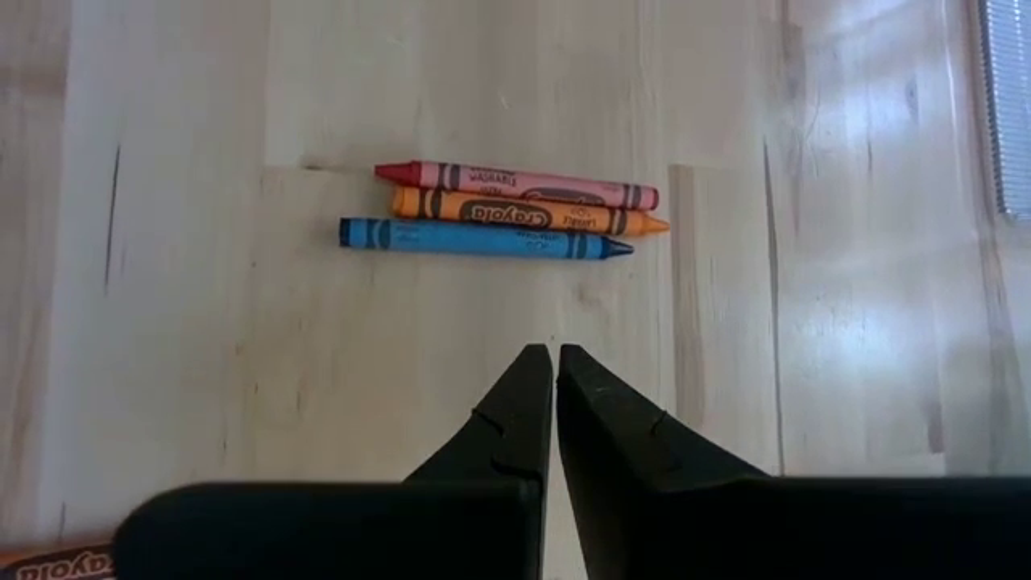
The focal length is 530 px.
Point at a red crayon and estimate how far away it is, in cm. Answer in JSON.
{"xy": [421, 174], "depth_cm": 15.0}
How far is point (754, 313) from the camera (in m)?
0.19
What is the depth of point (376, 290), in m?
0.15
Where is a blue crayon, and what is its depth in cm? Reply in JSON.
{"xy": [371, 234], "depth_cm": 14.4}
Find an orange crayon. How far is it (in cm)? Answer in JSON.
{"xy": [435, 203], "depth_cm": 15.1}
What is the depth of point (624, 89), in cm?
18.2
